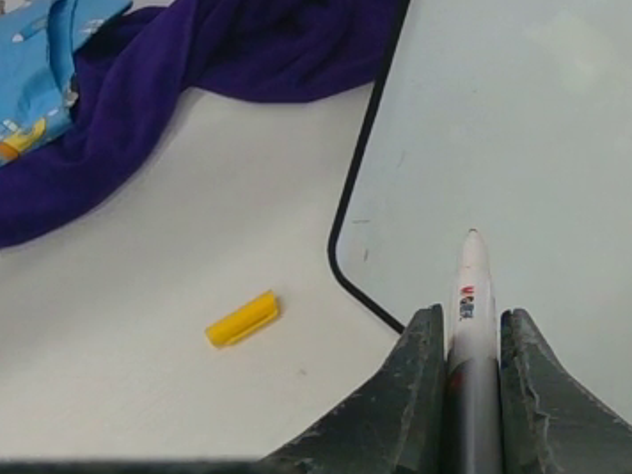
The camera is separated from pixel (157,371) by 437 mm.
Between pixel (627,13) and pixel (157,395), the one that comes first in depth is pixel (627,13).
Seen from the camera, the white marker near (471,315) lies at a depth of 151 mm.
Seen from the camera, pixel (299,421) lies at a depth of 403 mm.
